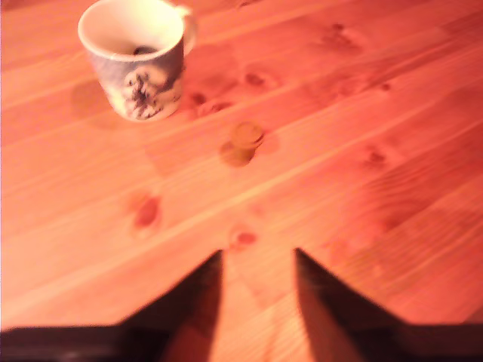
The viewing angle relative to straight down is 30 degrees.
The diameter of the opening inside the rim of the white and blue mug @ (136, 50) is 8 centimetres.
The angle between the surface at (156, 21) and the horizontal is 81 degrees.
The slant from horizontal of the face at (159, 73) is 86 degrees.
